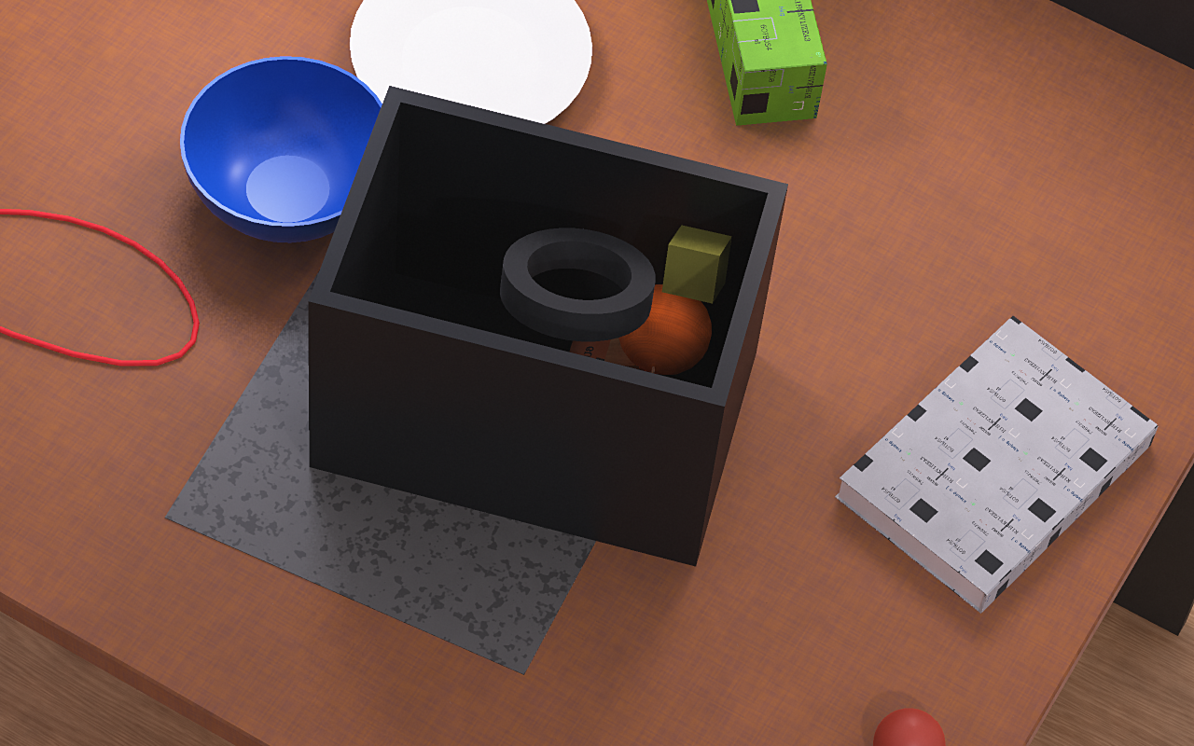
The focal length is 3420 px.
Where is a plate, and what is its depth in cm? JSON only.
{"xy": [476, 52], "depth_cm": 279.7}
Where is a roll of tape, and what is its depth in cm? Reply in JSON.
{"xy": [571, 312], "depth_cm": 242.3}
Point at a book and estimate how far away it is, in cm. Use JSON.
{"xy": [996, 462], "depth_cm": 258.2}
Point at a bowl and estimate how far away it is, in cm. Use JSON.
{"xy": [278, 145], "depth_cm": 272.7}
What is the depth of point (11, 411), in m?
2.582
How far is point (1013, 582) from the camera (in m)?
2.558
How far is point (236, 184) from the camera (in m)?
2.704
